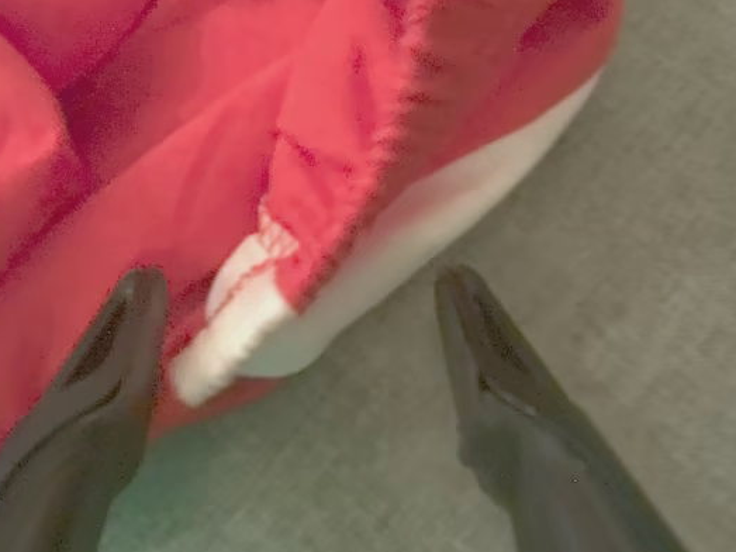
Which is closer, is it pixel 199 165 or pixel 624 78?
pixel 199 165

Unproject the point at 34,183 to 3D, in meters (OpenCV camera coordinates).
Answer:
(-0.050, -0.014, 0.098)

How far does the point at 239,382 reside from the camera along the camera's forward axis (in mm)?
107

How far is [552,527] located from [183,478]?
6.0cm

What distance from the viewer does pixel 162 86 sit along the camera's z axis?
0.404 ft

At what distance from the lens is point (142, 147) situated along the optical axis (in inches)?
4.71

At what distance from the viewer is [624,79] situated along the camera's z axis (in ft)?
0.441

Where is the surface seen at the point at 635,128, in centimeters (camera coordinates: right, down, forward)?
(4.9, -2.7, 13.1)

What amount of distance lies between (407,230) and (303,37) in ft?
0.133

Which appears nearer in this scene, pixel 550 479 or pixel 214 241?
pixel 550 479

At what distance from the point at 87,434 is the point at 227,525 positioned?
40mm

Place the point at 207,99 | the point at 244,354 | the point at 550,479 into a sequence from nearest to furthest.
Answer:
the point at 550,479 < the point at 244,354 < the point at 207,99

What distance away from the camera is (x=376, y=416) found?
0.369 ft

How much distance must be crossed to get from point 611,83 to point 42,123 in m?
0.103

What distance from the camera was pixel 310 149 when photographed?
4.09 inches

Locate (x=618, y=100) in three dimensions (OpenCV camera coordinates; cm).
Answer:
(4.7, -3.3, 13.3)

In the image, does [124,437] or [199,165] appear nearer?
[124,437]

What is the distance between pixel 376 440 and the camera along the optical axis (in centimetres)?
11.1

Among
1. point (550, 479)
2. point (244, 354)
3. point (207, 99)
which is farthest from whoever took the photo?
point (207, 99)

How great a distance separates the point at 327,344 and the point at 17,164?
2.19 inches

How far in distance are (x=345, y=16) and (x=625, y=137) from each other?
5.8 cm

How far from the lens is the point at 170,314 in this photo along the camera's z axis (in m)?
0.109

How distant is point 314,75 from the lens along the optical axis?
107 mm
